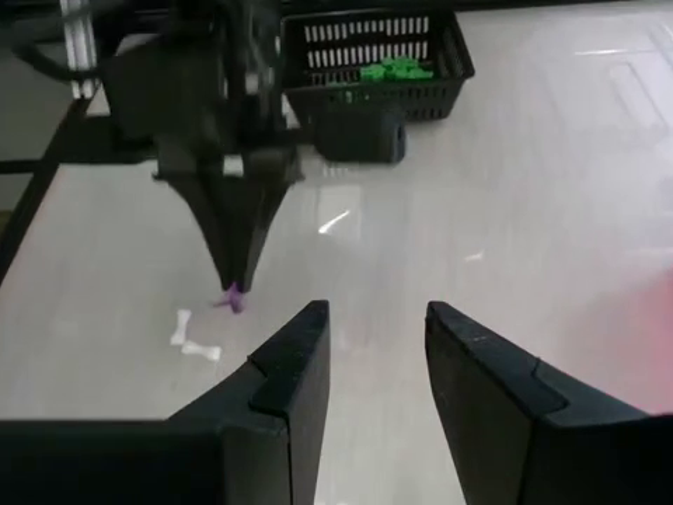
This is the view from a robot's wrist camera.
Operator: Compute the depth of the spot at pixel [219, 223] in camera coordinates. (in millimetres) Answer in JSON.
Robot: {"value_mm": 257}
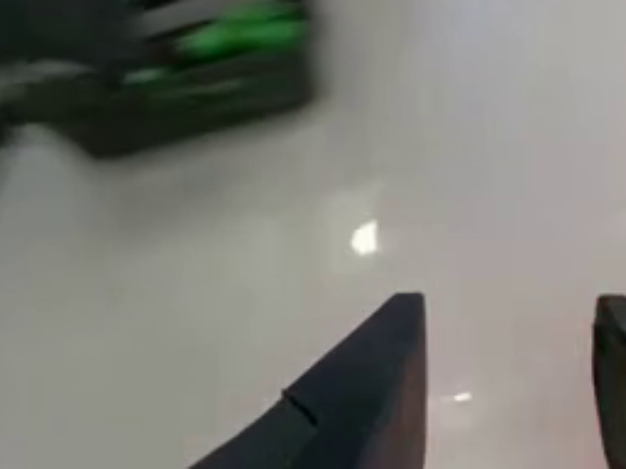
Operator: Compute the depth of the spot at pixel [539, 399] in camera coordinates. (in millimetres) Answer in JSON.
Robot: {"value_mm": 295}
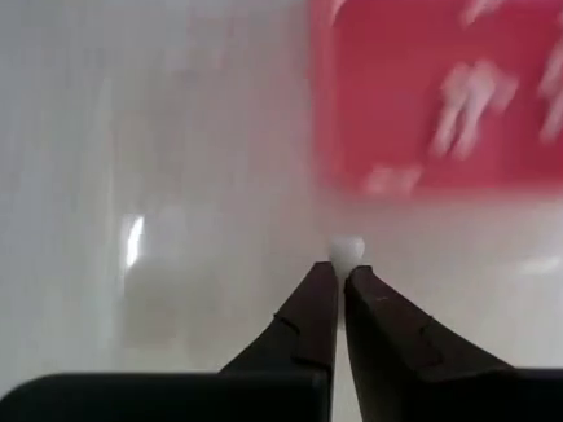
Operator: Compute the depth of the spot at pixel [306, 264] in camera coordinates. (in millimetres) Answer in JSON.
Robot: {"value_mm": 193}
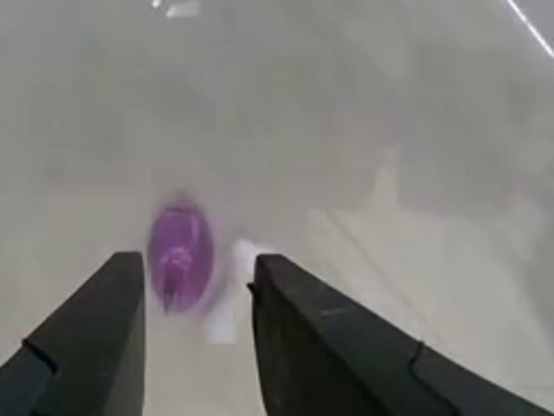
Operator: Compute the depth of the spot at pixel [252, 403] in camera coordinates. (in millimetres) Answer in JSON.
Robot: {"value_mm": 173}
